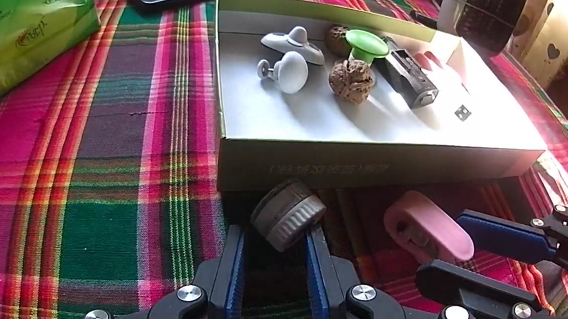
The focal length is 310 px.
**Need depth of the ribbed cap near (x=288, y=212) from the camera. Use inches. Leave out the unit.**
4.6

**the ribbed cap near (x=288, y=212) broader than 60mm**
No.

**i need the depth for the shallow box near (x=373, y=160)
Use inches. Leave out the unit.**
5.4

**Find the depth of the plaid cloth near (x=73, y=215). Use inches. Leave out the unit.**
4.7

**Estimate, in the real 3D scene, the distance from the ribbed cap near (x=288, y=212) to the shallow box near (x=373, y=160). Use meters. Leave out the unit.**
0.050

